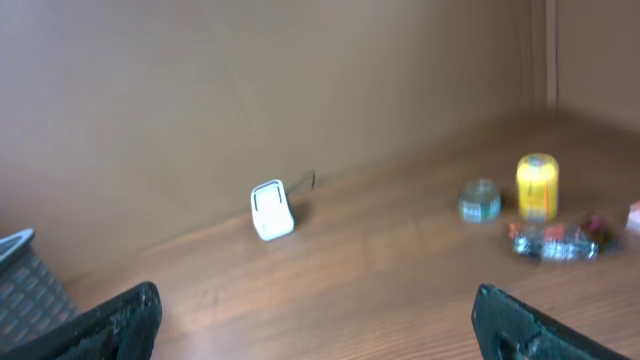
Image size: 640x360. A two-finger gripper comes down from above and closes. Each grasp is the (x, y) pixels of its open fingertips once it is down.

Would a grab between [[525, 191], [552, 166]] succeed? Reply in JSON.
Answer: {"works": true}

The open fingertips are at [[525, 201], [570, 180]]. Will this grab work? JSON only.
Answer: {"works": false, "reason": "misses"}

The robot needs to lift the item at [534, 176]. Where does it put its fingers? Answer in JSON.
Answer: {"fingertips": [[509, 180], [566, 174]]}

